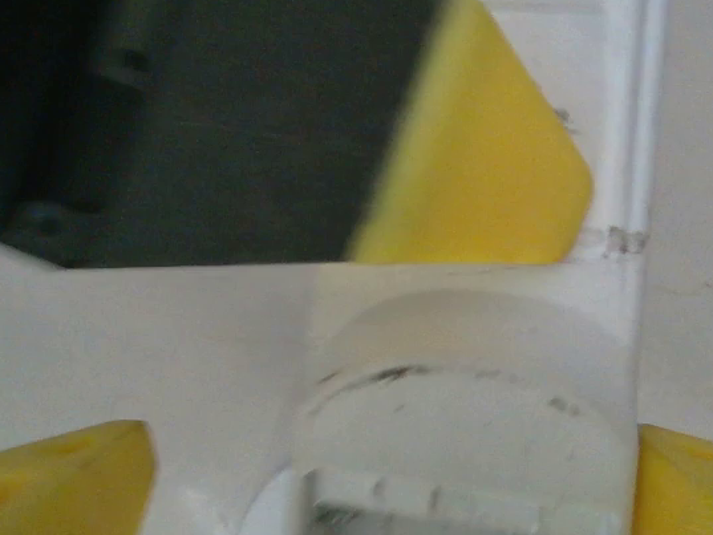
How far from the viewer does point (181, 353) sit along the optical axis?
0.276 m

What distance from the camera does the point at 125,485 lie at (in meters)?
0.089

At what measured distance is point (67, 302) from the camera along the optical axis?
30.7 centimetres

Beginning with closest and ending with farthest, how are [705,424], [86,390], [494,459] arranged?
[494,459] → [705,424] → [86,390]

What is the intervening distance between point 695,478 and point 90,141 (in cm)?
9.4

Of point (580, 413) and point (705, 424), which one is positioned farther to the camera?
point (705, 424)

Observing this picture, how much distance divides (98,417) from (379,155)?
274 millimetres

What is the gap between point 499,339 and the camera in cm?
8.3

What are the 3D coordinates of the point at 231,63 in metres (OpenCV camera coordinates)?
(-0.015, -0.024, 0.061)

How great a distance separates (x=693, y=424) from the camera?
0.665ft

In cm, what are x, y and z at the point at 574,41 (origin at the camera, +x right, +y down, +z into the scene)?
(3.5, -3.7, 8.3)

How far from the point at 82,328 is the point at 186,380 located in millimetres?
76

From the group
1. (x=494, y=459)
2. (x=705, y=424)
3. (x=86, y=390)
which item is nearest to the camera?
(x=494, y=459)

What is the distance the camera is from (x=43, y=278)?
317mm

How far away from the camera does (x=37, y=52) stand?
68mm

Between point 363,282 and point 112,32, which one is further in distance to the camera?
point 363,282

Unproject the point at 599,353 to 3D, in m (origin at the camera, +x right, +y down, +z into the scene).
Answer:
(0.039, 0.014, 0.082)

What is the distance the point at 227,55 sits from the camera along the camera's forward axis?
0.200 feet

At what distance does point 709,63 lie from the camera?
0.795 feet

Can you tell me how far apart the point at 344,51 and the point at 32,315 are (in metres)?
0.319

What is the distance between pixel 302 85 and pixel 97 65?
29mm

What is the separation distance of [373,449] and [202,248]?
43mm
